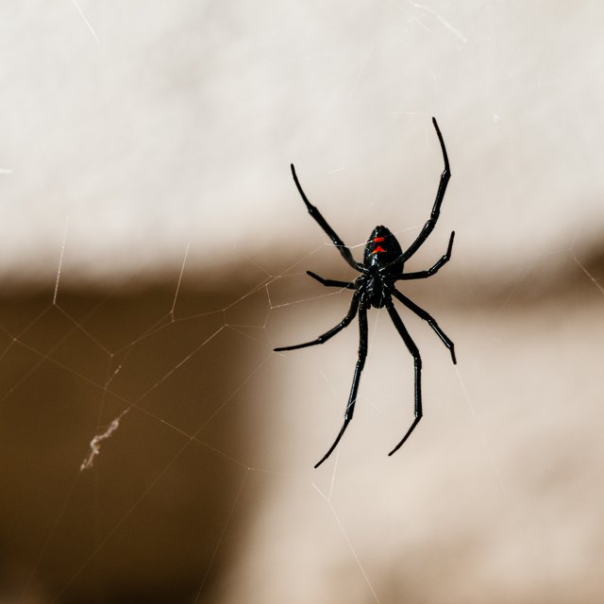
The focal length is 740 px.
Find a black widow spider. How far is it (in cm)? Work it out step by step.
Pixel: (382, 291)
Edges: (317, 466), (433, 118)
Span in the image = sqrt((433 - 317)**2 + (466 - 118)**2) = 367 px
Actual span ~ 4.1 cm
Distance from the camera = focal length * actual span / span in the image = 740 * 4.1 / 367 = 8.3 cm
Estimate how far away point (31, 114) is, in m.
0.117
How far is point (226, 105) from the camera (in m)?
0.125
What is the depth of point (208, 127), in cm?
12.5
